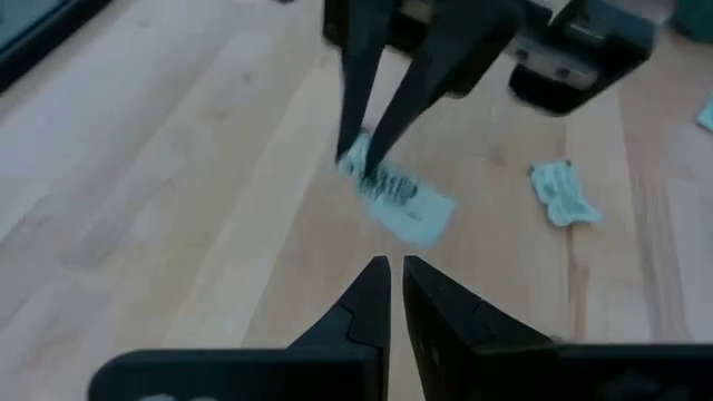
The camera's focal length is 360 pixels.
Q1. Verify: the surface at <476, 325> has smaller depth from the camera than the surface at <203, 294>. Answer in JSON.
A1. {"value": true}

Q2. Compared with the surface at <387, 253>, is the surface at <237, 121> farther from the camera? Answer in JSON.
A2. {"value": true}

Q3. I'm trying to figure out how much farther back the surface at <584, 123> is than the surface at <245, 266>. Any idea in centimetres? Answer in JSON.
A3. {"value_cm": 6.9}

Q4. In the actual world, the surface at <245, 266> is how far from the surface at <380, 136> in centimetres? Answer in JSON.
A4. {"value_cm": 14.4}

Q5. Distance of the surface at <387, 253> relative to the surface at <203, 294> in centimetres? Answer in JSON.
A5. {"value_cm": 11.8}

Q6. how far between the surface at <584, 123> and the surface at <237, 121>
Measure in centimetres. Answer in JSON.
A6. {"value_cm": 29.1}

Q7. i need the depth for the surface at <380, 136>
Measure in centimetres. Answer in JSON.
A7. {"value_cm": 13.2}

